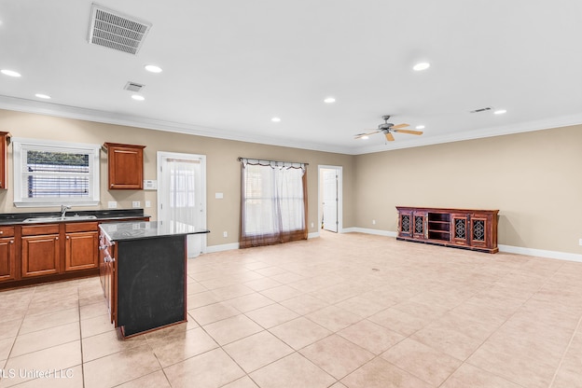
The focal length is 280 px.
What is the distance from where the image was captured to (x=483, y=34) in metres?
2.51

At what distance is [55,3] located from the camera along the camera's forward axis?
6.80ft

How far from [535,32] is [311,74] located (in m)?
2.09

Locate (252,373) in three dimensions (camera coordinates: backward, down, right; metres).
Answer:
(-2.01, 1.29, -0.28)

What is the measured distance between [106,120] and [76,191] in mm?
1304

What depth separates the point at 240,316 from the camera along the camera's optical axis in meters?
2.94

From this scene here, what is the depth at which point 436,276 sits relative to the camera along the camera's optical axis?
14.0ft

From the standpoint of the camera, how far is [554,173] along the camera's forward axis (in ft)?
17.7

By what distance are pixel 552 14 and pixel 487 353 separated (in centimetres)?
277

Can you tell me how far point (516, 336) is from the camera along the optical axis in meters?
2.53

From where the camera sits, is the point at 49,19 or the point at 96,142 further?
the point at 96,142

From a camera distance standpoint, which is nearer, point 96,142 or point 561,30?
point 561,30

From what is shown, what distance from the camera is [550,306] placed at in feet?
10.4

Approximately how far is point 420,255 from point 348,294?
2.88 meters

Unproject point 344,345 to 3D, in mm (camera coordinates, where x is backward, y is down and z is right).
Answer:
(-2378, 1289, 455)

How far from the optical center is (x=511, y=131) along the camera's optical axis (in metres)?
5.87

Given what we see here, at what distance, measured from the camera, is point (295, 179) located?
24.4 feet

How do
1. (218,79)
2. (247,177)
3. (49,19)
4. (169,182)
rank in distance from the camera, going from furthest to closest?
(247,177) → (169,182) → (218,79) → (49,19)

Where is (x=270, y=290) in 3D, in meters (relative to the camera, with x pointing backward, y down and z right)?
(-3.71, 1.28, -0.28)

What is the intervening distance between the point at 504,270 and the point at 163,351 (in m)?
5.10

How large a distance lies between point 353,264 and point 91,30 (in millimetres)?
4708

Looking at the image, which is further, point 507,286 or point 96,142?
point 96,142

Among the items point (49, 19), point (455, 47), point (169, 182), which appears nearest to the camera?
point (49, 19)
